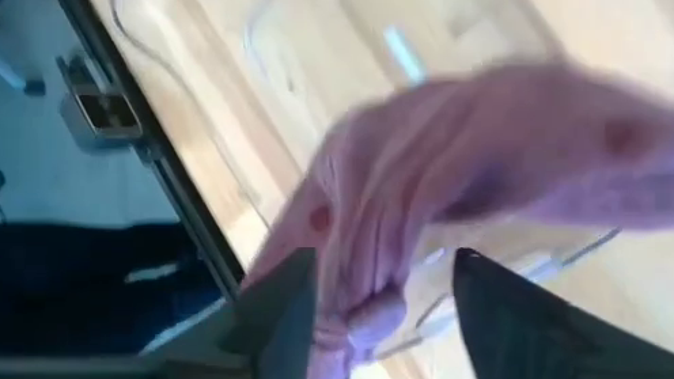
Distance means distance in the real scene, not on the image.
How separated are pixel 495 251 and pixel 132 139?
11.63 inches

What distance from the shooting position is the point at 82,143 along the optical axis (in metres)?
0.349

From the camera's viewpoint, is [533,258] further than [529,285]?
Yes

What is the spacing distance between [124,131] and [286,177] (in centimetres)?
14.5

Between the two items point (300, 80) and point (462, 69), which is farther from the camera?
point (300, 80)

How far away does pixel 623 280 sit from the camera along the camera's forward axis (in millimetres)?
243

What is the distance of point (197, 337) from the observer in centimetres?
6.1

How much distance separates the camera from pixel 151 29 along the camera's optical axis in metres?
0.373

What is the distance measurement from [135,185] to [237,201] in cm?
134.6

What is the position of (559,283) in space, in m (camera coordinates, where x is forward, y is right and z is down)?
(0.259, 0.134, 0.056)

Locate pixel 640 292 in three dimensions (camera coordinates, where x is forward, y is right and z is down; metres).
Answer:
(0.240, 0.171, 0.058)

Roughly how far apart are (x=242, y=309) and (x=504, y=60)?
0.239 meters

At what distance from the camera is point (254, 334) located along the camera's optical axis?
62mm

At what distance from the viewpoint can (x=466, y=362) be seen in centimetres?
29.1

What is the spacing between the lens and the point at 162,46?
1.215 ft

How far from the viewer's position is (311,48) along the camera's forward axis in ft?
1.021

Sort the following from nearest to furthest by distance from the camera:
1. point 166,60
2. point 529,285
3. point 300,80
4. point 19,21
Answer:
point 529,285 → point 300,80 → point 166,60 → point 19,21
